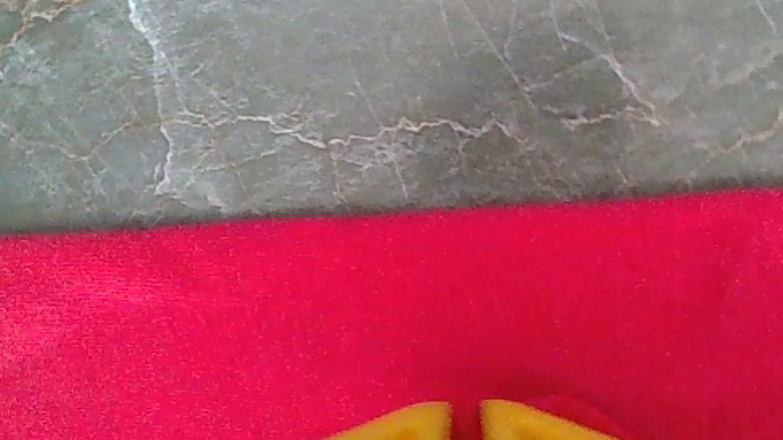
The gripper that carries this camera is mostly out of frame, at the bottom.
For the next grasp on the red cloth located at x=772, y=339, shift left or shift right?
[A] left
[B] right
B
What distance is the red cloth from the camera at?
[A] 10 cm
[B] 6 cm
A
